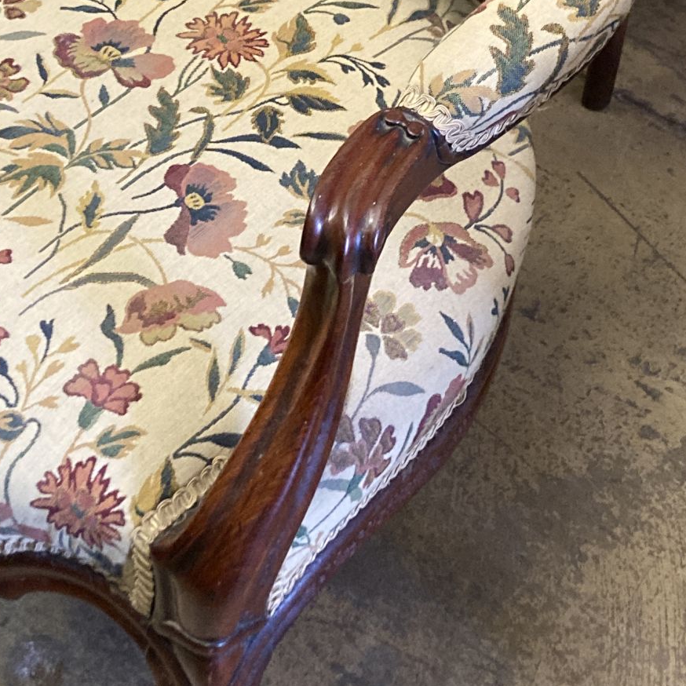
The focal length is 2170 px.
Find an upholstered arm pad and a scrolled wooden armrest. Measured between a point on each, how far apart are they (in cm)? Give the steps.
Upholstered arm pad: at (523, 43), depth ≈ 124.5 cm
Scrolled wooden armrest: at (299, 392), depth ≈ 124.9 cm
Offset across the image ≈ 23.9 cm
Depth offset = 124.9 − 124.5 = 0.4 cm
Distance = √(offset across the image² + depth offset²) = √(23.9² + 0.4²) = 23.9 cm
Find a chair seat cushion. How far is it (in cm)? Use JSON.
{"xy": [73, 206], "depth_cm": 140.1}
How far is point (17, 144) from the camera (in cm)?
143.5
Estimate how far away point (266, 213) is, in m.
1.386
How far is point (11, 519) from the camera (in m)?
1.332
